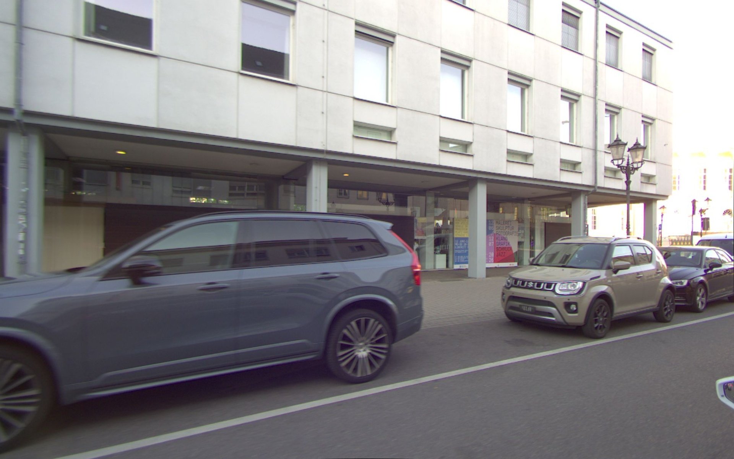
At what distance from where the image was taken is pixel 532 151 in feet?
48.2

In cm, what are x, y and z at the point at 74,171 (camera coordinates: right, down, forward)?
(-986, -194, 1258)

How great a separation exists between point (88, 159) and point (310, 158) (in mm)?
6203

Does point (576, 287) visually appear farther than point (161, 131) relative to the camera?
No

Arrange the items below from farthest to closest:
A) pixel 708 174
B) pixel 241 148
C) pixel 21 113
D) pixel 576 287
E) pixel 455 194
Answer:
pixel 708 174 > pixel 455 194 > pixel 241 148 > pixel 21 113 > pixel 576 287

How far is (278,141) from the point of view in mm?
9712

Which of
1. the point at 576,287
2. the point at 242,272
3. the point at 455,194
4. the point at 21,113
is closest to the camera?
the point at 242,272

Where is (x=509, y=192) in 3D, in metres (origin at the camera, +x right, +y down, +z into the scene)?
(6.72, -1.86, 18.14)

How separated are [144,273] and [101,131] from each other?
22.5 ft

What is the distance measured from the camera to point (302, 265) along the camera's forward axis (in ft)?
12.5

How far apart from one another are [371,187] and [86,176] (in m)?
10.8

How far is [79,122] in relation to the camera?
25.4ft

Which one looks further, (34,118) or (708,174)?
(708,174)

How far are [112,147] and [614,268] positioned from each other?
1126cm

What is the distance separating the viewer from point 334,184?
51.5 ft

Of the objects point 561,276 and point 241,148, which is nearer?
point 561,276

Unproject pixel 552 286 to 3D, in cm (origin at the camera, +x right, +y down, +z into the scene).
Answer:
(289, 83, 596)

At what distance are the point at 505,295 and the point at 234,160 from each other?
8312 millimetres

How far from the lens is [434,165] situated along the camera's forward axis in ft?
40.7

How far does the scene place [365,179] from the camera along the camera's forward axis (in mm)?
14272

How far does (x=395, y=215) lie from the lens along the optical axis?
50.2 ft

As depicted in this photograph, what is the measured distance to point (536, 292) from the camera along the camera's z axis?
240 inches

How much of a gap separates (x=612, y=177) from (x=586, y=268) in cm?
1419
